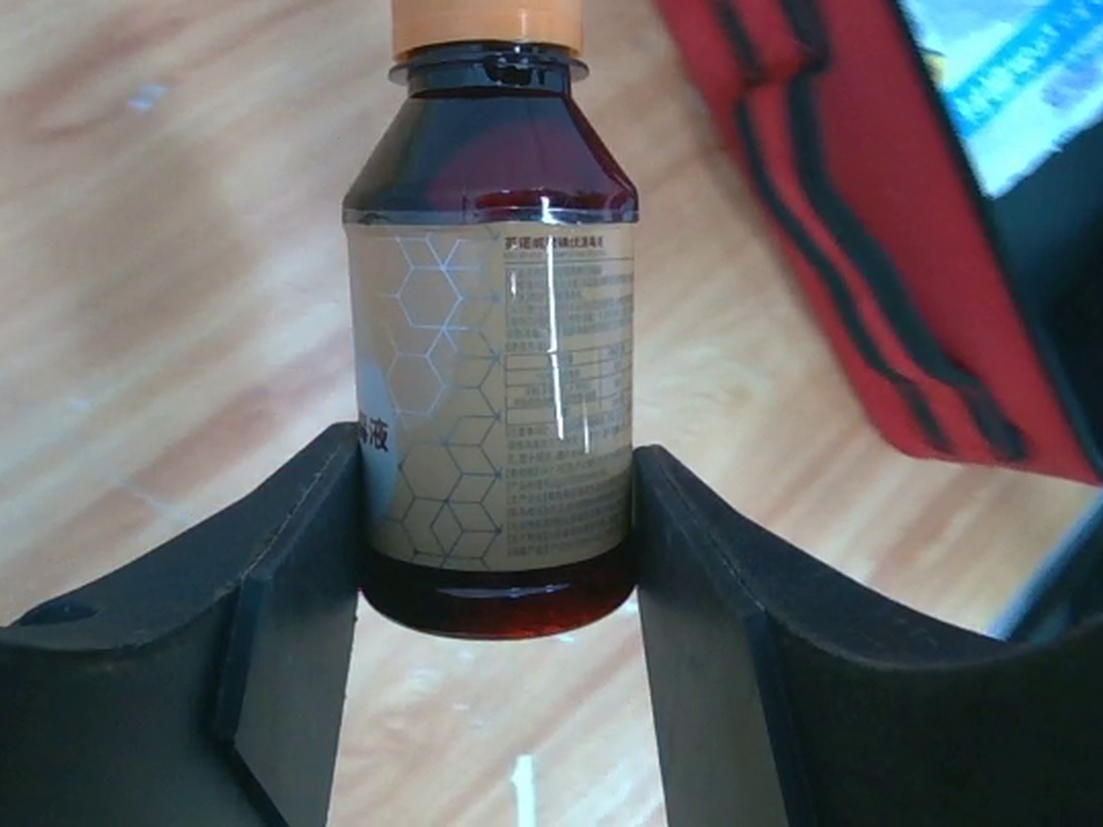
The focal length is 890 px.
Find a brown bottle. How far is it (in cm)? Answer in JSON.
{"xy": [490, 207], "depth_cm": 11.4}
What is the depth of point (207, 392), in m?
0.238
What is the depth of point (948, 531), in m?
0.377
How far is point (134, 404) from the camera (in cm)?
22.9
